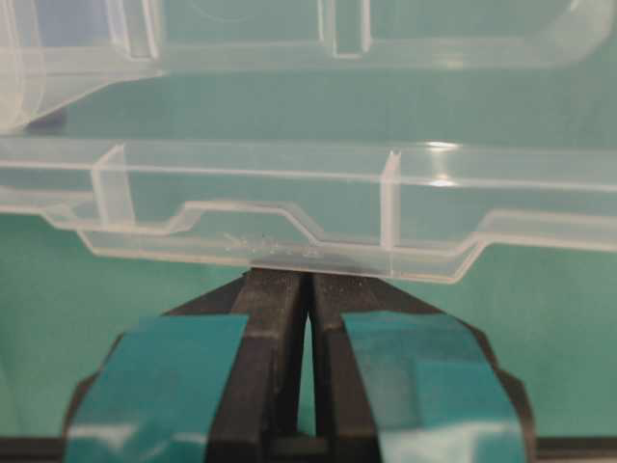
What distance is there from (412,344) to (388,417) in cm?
1.6

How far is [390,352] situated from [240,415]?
22 mm

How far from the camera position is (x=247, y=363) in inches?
3.02

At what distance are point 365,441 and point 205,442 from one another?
1.7 cm

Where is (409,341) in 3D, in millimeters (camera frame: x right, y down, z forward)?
(15, 15, 81)

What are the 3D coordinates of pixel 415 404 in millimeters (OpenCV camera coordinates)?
(13, 20, 68)

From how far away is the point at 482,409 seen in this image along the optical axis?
67 millimetres

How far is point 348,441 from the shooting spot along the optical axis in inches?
2.55

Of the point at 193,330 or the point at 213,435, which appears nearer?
the point at 213,435

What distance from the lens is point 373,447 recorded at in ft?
0.213

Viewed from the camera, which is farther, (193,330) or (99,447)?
(193,330)

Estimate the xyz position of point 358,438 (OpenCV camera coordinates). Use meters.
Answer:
(0.006, 0.022, 0.064)

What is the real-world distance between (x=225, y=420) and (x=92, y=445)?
14 millimetres

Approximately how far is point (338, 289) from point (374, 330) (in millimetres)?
23

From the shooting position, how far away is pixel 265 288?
0.342 ft

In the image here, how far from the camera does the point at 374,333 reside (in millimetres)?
84

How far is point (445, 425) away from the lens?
6.4 cm

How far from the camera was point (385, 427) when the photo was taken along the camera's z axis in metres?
0.065

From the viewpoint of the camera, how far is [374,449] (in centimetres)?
6.5
